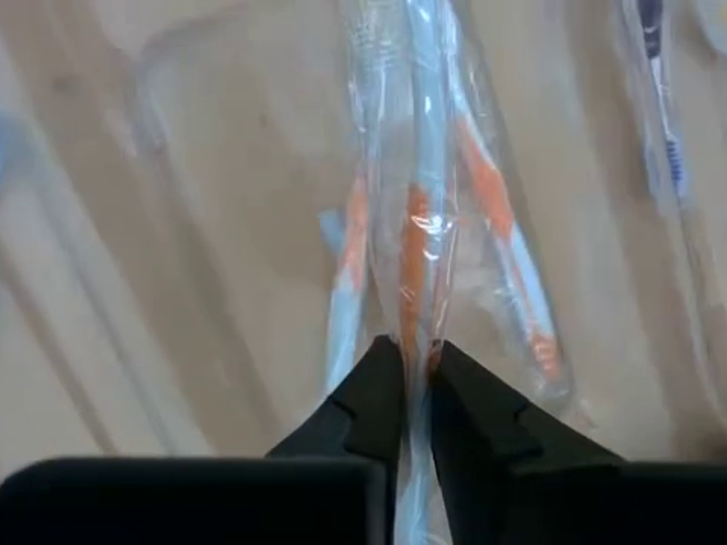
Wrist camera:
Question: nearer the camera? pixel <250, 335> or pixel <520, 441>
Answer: Pixel <520, 441>.

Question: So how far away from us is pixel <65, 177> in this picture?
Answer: The depth is 20.0 cm.

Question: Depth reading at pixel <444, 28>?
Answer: 20.7 cm from the camera.

